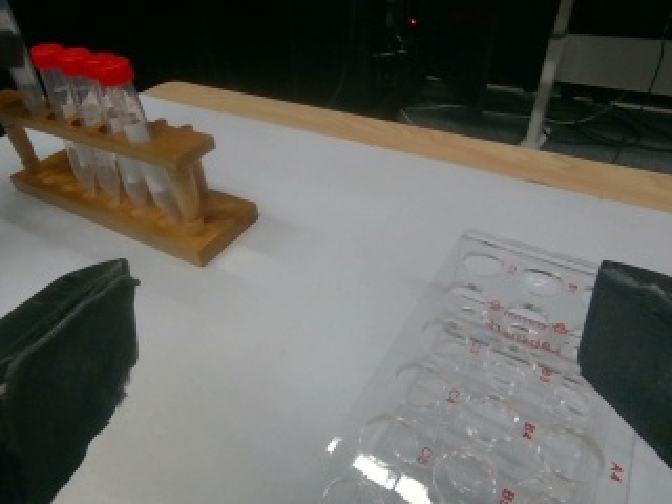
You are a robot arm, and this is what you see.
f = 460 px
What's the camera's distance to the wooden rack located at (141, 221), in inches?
Roughly 13.3 in.
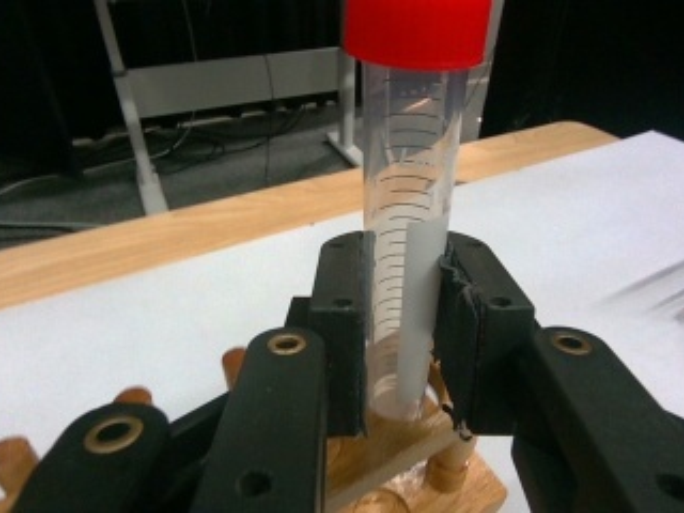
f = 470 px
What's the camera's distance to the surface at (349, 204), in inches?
Roughly 15.5 in.
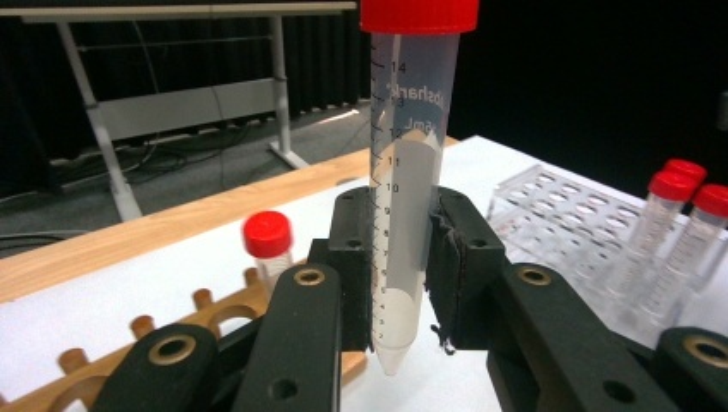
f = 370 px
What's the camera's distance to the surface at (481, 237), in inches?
Roughly 2.8 in.
